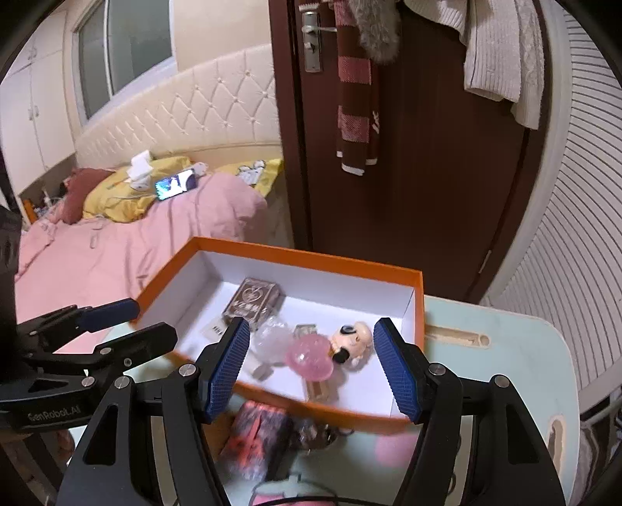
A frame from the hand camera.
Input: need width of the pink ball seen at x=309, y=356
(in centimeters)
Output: Maybe 3.4 cm.
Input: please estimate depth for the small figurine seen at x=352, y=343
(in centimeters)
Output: It's about 17.6 cm away.
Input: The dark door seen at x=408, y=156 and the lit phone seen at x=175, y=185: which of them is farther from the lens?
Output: The lit phone is the farther one.
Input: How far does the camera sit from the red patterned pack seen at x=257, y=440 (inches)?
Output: I'd estimate 4.7 in.
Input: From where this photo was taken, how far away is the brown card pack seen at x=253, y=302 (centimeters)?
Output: Somewhere near 22.7 cm.
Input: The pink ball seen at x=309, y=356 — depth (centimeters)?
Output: About 16.7 cm.
